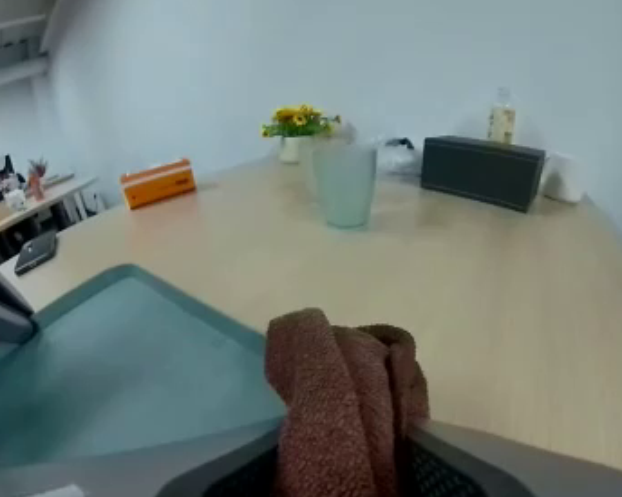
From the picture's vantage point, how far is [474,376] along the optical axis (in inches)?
5.27

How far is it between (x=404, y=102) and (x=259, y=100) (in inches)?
22.04

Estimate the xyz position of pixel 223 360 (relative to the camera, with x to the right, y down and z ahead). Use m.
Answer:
(-0.061, 0.074, 0.173)

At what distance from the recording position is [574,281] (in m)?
0.198

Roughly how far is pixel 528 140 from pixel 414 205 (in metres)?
0.448

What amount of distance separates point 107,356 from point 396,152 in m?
0.656

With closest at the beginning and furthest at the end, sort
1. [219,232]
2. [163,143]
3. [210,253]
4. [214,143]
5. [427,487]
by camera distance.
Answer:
[427,487], [210,253], [219,232], [214,143], [163,143]

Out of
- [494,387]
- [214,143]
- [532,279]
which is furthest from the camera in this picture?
[214,143]

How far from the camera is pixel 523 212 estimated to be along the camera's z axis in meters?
0.364

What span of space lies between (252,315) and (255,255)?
0.102 meters

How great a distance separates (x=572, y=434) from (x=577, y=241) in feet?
1.033

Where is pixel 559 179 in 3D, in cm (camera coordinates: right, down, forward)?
(48.9, -15.6, 40.9)

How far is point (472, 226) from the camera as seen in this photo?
0.328 metres

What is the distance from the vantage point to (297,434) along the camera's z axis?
70 mm

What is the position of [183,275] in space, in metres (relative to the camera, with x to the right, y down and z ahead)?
(-0.138, 0.027, 0.286)

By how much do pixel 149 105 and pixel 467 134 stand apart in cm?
168.6

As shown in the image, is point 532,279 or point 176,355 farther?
point 532,279

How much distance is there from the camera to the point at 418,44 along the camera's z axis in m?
0.616

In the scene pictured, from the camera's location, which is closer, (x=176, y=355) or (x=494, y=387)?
(x=494, y=387)

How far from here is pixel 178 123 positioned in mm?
1343

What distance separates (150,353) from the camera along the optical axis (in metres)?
0.185

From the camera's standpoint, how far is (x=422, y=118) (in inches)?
27.29

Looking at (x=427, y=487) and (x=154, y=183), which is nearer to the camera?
(x=427, y=487)
